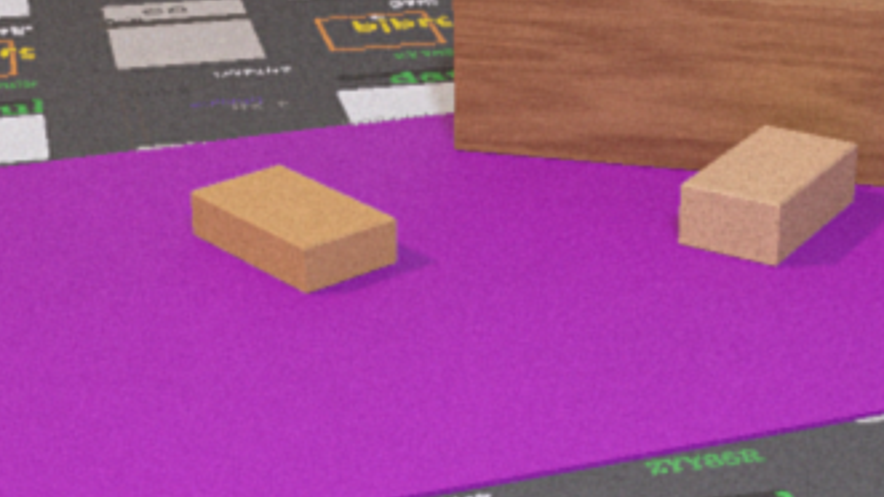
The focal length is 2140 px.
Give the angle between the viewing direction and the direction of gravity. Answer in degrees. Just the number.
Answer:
66
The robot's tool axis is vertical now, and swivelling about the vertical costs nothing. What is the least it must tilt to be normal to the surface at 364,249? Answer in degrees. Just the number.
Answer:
90
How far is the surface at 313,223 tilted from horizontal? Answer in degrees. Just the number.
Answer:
0
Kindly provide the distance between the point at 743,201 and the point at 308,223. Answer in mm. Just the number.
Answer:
137
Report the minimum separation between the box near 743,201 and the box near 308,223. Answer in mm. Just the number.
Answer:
92
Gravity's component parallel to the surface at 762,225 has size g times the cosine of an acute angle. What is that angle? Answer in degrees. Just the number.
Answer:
0
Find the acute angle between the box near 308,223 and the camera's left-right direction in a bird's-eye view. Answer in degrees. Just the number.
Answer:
50
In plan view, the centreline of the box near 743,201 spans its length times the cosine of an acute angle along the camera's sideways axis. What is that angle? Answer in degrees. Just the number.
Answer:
57
